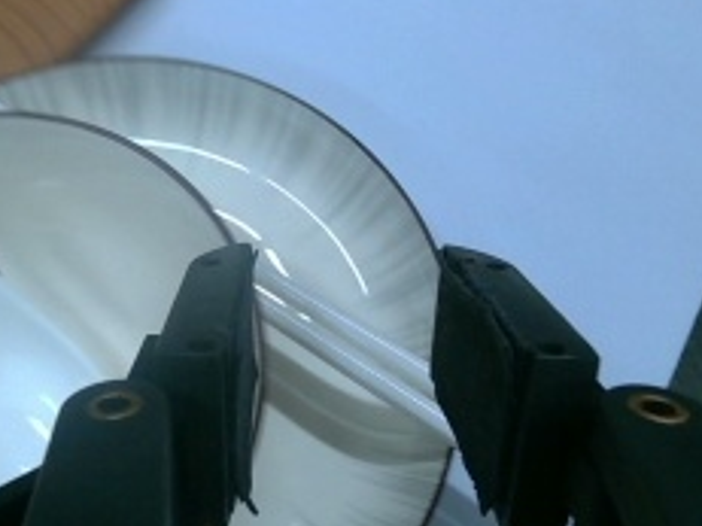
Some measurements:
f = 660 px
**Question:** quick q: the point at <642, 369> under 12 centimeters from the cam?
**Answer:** no

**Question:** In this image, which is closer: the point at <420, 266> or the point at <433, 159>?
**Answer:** the point at <420, 266>

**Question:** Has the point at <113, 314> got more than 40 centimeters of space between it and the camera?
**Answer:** no

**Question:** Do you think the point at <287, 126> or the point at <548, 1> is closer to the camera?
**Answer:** the point at <287, 126>

